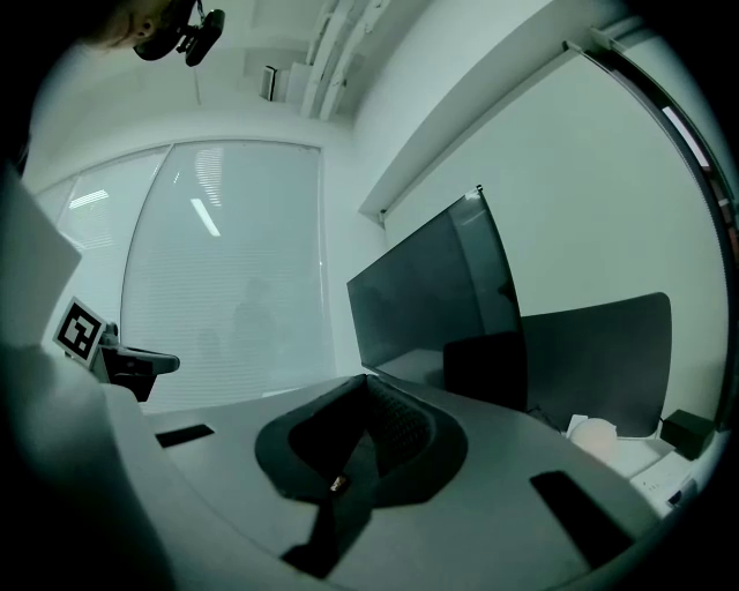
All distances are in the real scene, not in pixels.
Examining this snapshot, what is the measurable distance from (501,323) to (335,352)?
79.0 cm

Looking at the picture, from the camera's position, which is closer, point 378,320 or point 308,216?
point 378,320

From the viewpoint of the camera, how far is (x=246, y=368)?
700mm

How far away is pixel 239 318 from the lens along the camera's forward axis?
0.73 metres

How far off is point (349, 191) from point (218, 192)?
826 millimetres

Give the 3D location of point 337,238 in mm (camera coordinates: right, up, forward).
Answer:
(-188, 318, 987)

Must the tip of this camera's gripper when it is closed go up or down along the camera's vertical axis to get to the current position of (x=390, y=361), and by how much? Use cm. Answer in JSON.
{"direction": "down", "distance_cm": 14.7}

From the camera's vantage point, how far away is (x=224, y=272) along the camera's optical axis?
2.379 feet

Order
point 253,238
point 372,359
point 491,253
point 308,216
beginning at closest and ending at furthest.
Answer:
1. point 491,253
2. point 372,359
3. point 253,238
4. point 308,216

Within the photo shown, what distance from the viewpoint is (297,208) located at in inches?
37.24

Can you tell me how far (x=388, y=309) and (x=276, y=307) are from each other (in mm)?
629

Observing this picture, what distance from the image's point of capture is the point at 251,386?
0.69 m

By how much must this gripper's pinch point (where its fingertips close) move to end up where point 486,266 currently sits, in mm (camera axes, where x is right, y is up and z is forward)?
(168, 90, 107)

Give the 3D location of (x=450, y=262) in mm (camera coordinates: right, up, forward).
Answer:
(132, 49, 267)

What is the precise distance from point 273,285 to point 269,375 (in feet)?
1.48

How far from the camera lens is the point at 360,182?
1.05 metres

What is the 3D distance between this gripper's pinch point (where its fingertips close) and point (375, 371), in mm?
521

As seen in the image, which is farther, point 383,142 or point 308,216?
point 308,216

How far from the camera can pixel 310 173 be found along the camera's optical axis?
3.344 feet

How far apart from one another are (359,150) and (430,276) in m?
1.29

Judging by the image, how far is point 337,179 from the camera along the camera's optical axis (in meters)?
1.07

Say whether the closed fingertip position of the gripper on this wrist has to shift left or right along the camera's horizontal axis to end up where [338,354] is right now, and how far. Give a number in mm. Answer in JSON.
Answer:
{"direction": "left", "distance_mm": 152}

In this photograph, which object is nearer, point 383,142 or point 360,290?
point 360,290

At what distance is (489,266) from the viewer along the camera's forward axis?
0.21 metres

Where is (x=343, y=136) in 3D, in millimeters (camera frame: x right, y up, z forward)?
(-224, 1324, 1181)

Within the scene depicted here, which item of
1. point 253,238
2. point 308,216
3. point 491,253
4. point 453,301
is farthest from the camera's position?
point 308,216

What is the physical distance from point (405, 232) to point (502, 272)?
0.76 meters
